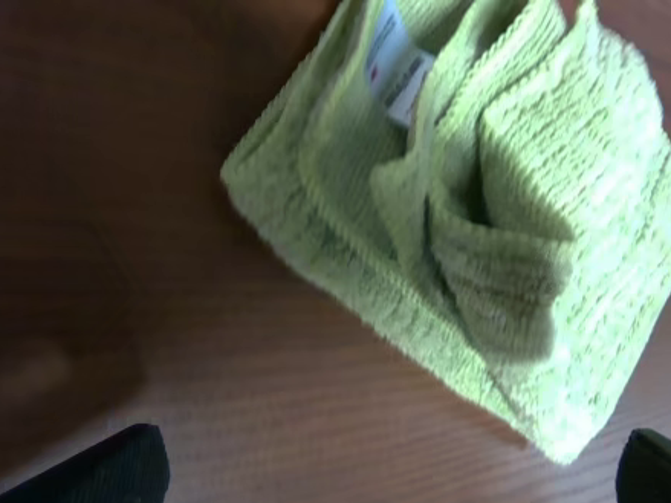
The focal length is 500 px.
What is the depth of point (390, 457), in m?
0.15
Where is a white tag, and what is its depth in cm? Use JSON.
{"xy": [399, 61], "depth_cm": 13.3}
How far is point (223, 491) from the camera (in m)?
0.12
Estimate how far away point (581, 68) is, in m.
0.12
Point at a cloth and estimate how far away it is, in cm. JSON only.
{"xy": [541, 216], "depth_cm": 10.8}
